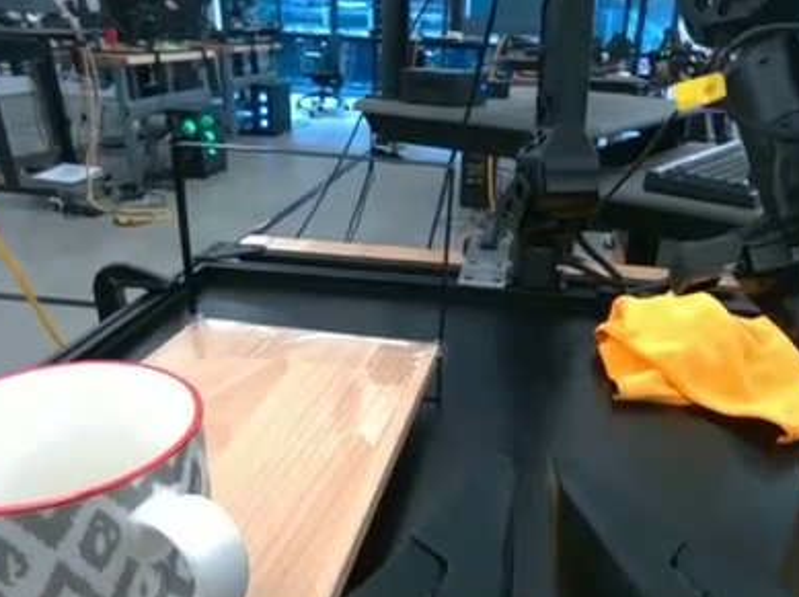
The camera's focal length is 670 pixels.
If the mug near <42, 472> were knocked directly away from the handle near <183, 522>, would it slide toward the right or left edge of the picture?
Left
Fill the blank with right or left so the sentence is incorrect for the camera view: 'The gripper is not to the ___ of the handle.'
Right
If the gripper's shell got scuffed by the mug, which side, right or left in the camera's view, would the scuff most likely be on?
Left
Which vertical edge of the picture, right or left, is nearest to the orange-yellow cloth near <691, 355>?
Right
